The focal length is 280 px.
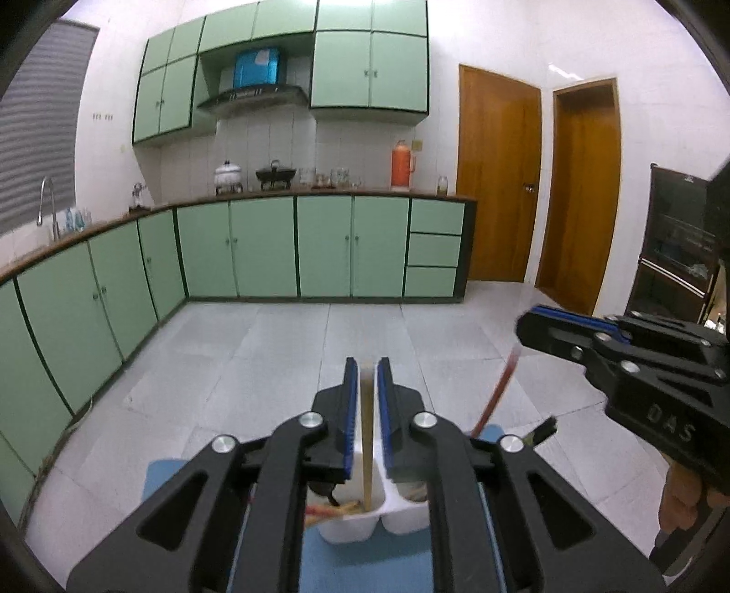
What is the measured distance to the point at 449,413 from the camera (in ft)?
3.515

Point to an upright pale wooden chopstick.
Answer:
(366, 451)

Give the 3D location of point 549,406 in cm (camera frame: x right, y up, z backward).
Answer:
(86.7, -51.0, -105.5)

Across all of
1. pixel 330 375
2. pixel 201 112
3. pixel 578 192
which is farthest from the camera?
pixel 578 192

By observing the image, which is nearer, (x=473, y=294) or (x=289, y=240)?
(x=289, y=240)

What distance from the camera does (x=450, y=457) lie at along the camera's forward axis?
6.2cm

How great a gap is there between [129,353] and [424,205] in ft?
6.697

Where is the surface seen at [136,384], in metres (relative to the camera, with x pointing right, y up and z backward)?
(-1.184, -0.442, -1.028)

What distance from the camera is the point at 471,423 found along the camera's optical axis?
1013mm

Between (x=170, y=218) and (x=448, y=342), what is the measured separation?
6.758ft

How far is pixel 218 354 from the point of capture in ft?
4.474

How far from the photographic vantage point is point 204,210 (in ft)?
5.419

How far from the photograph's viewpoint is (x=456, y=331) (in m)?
1.691

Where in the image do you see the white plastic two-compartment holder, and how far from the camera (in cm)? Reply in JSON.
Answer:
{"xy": [351, 529], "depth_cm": 20.1}

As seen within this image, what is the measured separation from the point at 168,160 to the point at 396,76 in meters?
2.114

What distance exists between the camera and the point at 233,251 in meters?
1.795

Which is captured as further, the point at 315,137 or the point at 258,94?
the point at 315,137

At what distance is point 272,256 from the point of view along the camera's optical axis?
1.832 meters

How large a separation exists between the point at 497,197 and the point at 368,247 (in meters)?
1.389
